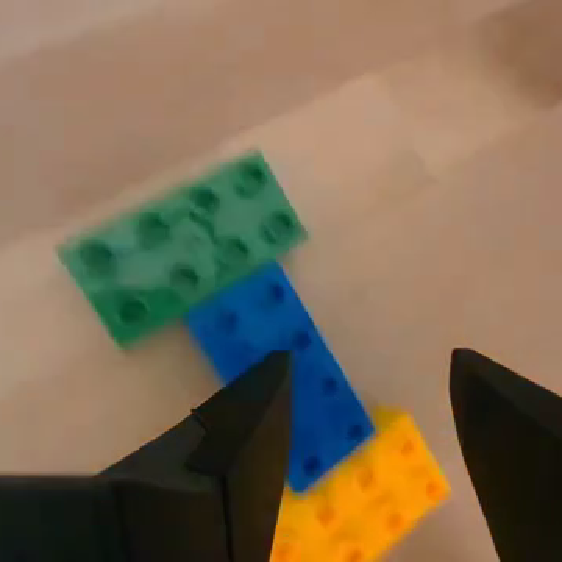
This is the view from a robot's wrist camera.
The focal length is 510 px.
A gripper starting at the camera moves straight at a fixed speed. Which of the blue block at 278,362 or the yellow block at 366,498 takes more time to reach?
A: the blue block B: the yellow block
B
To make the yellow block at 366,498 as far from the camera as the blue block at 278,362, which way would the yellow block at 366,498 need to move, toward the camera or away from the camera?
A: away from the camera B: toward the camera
B
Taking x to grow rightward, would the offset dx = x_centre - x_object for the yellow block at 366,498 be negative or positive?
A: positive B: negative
B
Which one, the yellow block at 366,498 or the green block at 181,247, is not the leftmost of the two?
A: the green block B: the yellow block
B
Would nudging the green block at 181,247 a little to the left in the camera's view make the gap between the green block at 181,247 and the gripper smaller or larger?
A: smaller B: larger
B
